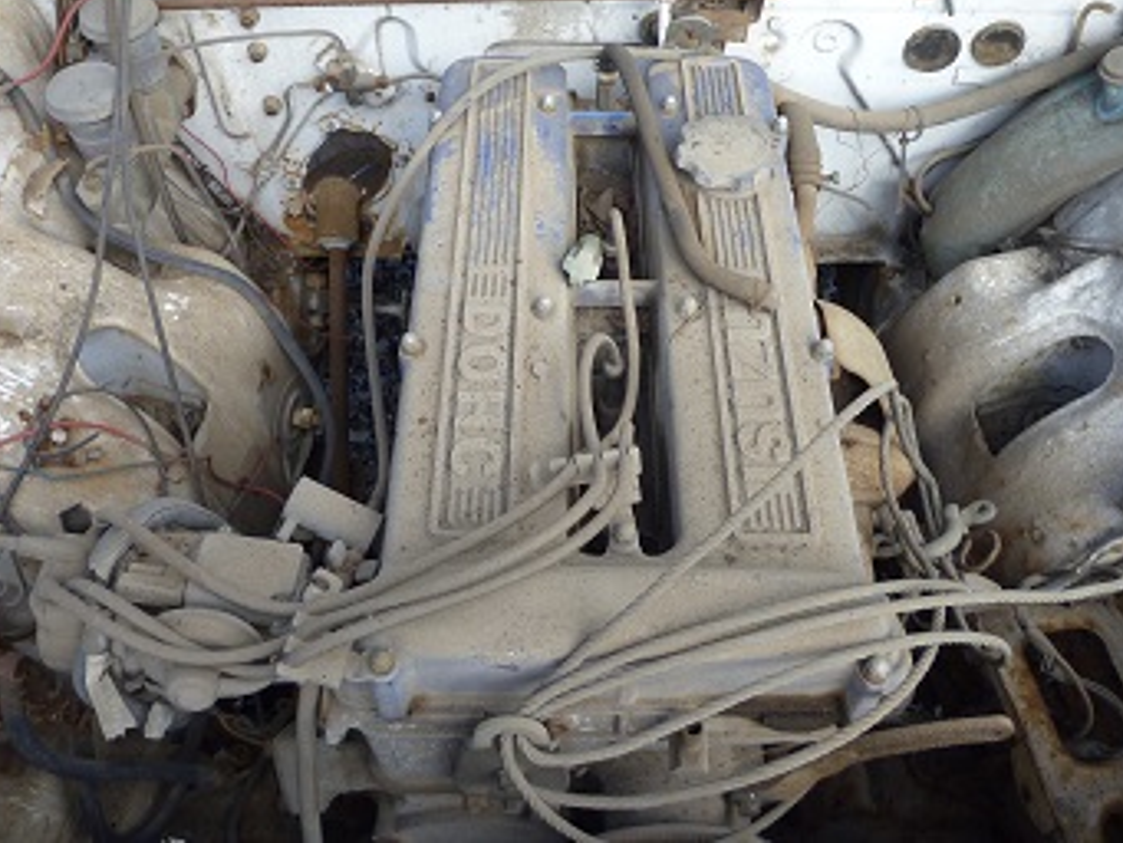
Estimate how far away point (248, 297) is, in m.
0.811
